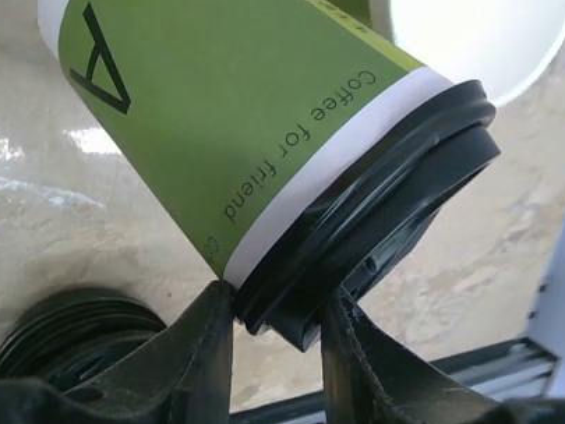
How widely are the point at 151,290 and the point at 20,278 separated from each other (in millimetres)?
67

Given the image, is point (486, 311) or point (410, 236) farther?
point (486, 311)

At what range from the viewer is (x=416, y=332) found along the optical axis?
424 mm

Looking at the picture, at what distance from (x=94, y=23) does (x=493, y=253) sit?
1.203ft

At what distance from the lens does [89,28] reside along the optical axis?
143mm

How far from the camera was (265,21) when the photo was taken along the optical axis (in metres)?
0.126

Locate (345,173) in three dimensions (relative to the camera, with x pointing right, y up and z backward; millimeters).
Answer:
(13, 8, -113)

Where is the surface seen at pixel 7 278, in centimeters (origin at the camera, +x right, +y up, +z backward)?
(-13.1, -3.2, -26.0)

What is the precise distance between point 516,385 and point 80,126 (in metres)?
0.468

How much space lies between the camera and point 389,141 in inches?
4.44

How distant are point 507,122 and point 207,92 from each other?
1.002ft

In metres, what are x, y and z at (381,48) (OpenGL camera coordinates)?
(0.023, 0.038, -0.127)

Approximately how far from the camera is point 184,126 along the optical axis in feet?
0.421

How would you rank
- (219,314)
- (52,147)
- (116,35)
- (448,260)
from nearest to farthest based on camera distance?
(219,314), (116,35), (52,147), (448,260)

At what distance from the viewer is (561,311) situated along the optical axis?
52.3 cm

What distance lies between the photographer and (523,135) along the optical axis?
1.280ft

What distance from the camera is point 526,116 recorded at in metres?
0.384

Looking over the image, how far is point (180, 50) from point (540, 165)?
35.7cm

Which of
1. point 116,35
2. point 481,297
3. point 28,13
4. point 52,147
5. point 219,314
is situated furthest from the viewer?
point 481,297

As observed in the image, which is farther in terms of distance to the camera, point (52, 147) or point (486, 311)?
point (486, 311)

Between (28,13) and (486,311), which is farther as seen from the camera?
(486,311)

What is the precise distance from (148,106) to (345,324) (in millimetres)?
71

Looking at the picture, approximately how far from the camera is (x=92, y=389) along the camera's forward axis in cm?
7.4
